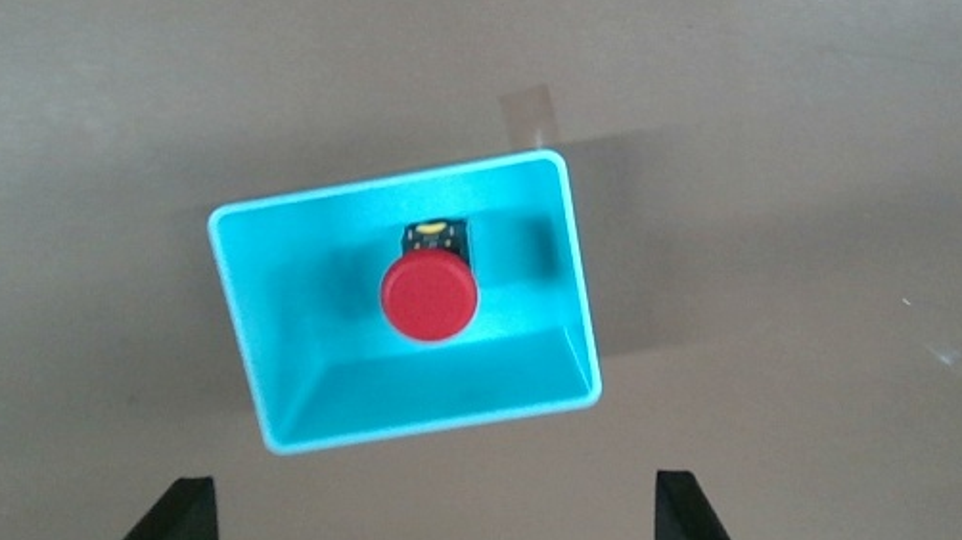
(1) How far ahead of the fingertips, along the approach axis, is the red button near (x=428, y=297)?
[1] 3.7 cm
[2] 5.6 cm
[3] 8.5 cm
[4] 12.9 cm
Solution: [4] 12.9 cm
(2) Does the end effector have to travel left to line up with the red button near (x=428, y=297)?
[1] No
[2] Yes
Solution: [2] Yes
